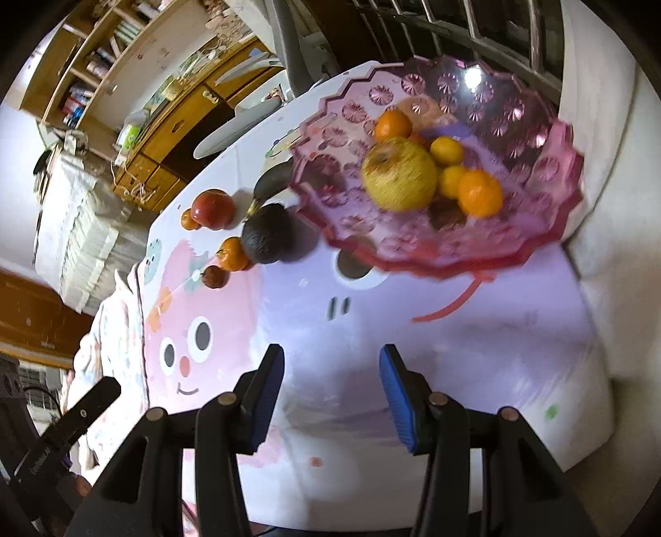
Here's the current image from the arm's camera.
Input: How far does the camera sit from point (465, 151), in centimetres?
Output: 22 cm
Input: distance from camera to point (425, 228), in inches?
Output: 8 in
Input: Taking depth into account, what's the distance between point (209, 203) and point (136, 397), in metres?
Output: 0.78 m
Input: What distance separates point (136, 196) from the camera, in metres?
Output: 1.08 m
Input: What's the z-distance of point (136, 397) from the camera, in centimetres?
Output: 62 cm
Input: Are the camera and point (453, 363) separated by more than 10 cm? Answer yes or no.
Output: yes
